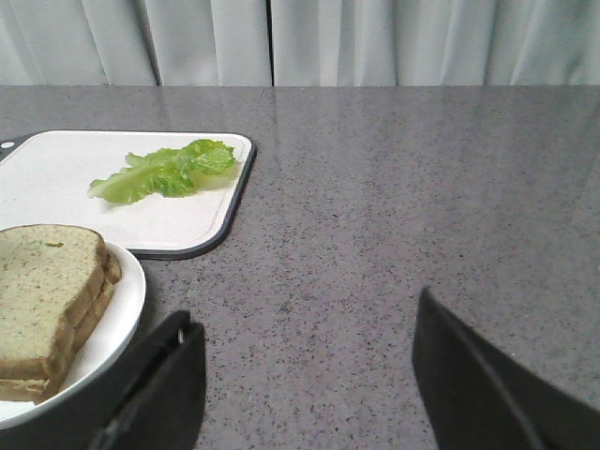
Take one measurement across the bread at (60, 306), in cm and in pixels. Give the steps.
True size ~ 12.4 cm
Endpoints: (60, 225), (60, 384)
Apparent size = 384 - 225 = 159 px
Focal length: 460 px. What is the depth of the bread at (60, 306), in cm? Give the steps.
Distance from the camera = focal length * true size / apparent size = 460 * 12.4 / 159 = 35.9 cm
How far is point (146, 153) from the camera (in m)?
0.58
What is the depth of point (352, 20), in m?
0.71
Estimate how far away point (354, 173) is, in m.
0.54
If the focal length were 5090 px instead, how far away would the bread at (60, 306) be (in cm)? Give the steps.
Distance from the camera = focal length * true size / apparent size = 5090 * 12.4 / 159 = 397.0 cm
